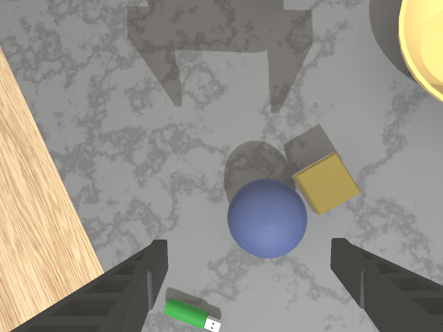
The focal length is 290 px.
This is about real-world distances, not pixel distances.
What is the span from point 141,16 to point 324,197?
0.223 meters

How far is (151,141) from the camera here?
0.849 feet

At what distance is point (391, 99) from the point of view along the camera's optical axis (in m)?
0.230

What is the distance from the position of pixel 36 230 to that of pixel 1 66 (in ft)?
2.096

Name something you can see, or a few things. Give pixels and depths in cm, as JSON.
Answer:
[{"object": "plug", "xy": [191, 315], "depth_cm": 23.3}, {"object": "block", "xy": [326, 184], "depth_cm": 20.3}, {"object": "ball", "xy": [267, 218], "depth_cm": 18.4}]

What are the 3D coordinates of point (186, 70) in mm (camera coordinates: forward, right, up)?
(257, -31, 85)

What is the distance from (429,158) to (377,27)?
111 mm

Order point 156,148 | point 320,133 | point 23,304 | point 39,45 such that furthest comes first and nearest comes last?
1. point 23,304
2. point 39,45
3. point 156,148
4. point 320,133

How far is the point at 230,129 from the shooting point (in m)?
0.249

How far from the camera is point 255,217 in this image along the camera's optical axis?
7.34 inches

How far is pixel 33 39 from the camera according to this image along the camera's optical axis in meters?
0.282

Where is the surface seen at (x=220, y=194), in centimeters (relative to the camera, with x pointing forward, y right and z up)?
(24.7, -0.1, -2.4)

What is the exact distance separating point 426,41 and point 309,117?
0.336ft

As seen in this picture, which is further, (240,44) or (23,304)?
(23,304)

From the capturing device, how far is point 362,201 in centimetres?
23.0

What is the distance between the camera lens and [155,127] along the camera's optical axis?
0.849ft

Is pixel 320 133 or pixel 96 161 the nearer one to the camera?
pixel 320 133

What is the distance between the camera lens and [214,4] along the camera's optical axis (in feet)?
0.841
